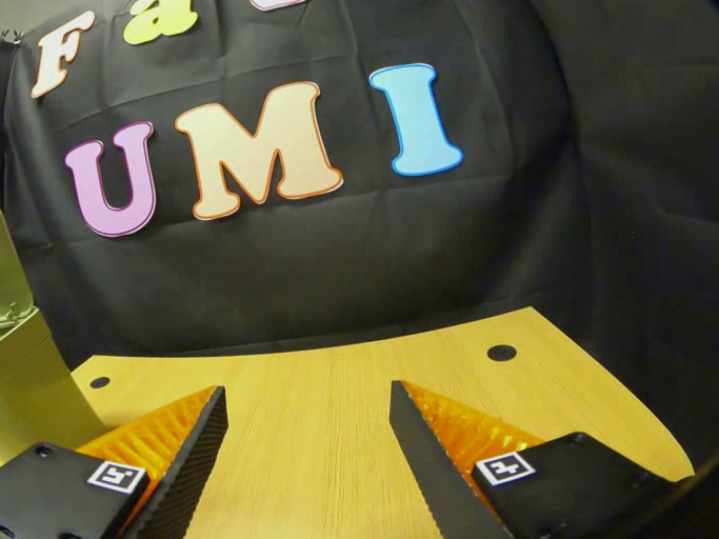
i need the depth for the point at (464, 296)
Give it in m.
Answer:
0.875 meters
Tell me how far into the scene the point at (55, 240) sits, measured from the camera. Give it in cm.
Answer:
78.7 centimeters
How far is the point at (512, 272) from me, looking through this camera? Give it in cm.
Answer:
85.5 centimeters
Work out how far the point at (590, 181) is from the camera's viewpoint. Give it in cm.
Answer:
75.2 centimeters
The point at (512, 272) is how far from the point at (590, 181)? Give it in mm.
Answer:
359 millimeters
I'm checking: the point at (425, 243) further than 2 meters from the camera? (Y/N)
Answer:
N
